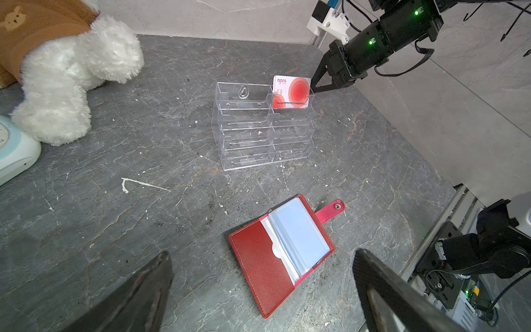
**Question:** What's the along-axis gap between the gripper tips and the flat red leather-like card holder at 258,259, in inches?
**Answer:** 4.5 in.

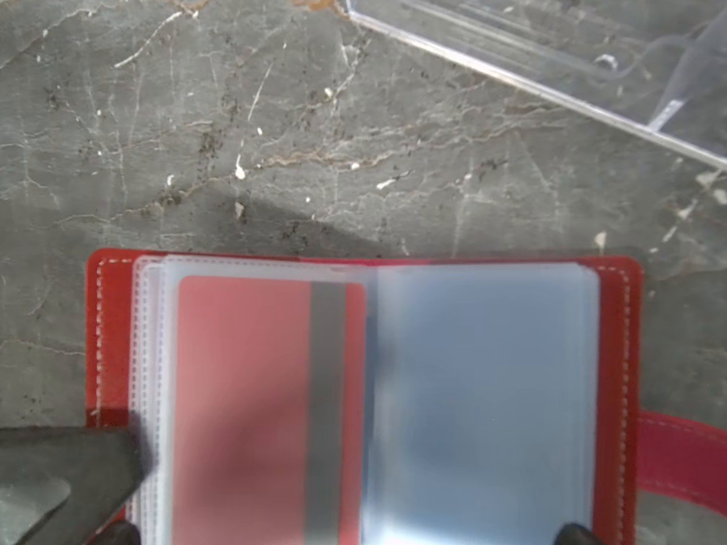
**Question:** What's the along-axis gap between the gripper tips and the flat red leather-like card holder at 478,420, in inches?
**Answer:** 1.2 in.

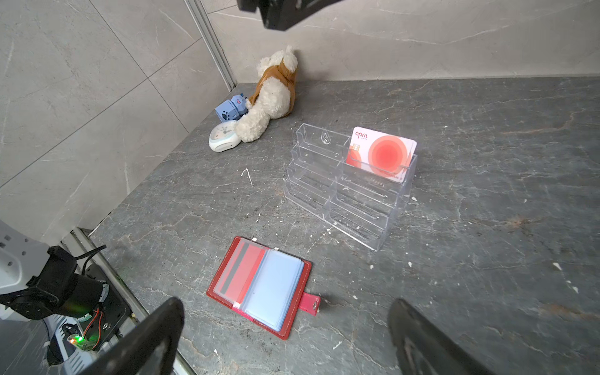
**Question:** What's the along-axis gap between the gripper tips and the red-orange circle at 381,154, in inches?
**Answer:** 8.9 in.

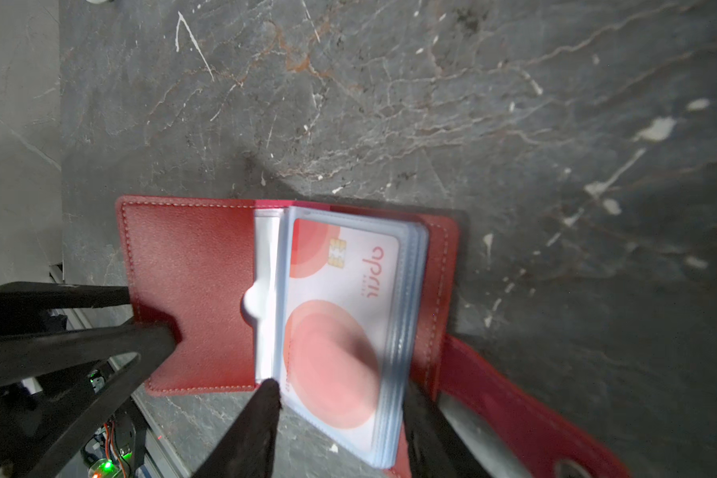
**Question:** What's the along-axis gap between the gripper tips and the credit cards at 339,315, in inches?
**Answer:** 1.0 in.

